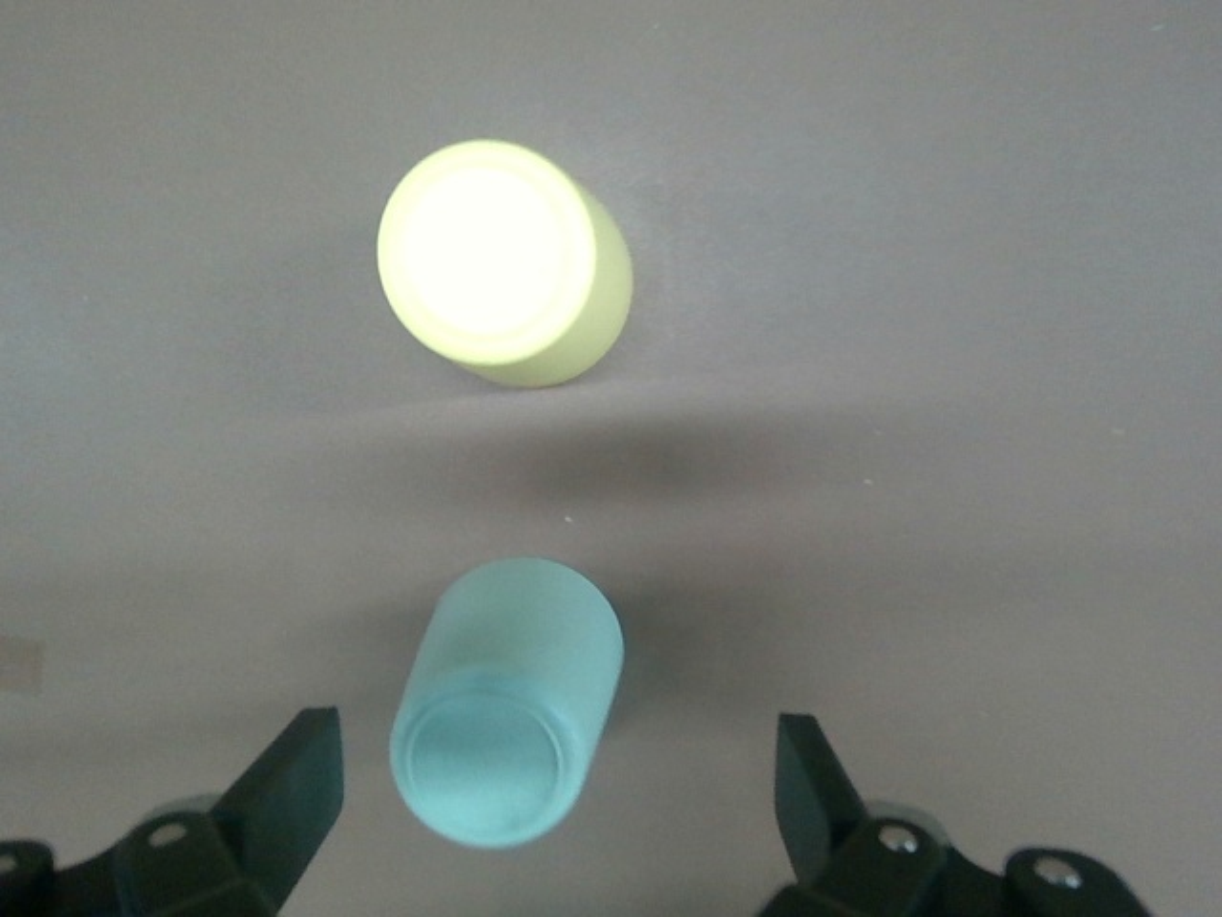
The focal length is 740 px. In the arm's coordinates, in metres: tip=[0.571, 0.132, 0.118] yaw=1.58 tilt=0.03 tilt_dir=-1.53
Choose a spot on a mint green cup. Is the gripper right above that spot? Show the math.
Mint green cup: pixel (520, 660)
Spot straight below the gripper: (591, 586)
Offset right in the image ≈ -0.018 m
Offset up in the image ≈ -0.004 m
Image right, in the arm's axes = (cos(yaw), sin(yaw)) = (cos(1.58), sin(1.58)) = (-0.009, 1.000)
Image up, in the arm's axes = (-sin(yaw), cos(yaw)) = (-1.000, -0.009)
Move = offset right × image right + offset up × image up = -0.018 × (-0.009, 1.000) + (-0.004) × (-1.000, -0.009) = (0.004, -0.018) m
Goal = tip + move = (0.571, 0.132) + (0.004, -0.018) = (0.575, 0.114) m
Distance to move = √(0.004² + (-0.018)²) = 0.018 m
Lined up (within 0.02 m)? 0.018 < 0.02, so yes
